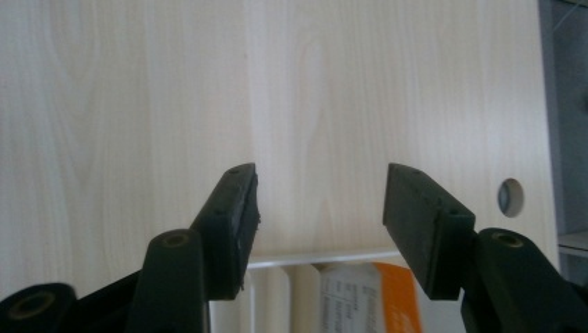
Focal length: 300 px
Operator: How far is the point at (65, 17) located from the point at (117, 261)? (Unit: inches)
Robot: 7.2 inches
Operator: Range to the point at (477, 72)? (Unit: inches)
Robot: 14.4 inches
Operator: How far is the point at (65, 17) from me, looking through this camera? (Unit: inches)
Robot: 8.6 inches
Operator: need distance the point at (33, 108) to the point at (50, 139)
(Unit: inches)
Robot: 0.9 inches
Operator: Report the depth value at the point at (117, 261). (Unit: inches)
Robot: 8.9 inches
Operator: Is the point at (33, 108) farther from the camera than the point at (370, 33)?
Robot: no
Operator: Work out how far the point at (402, 125) is from the camera's viewpoint. (Unit: inches)
Robot: 12.7 inches
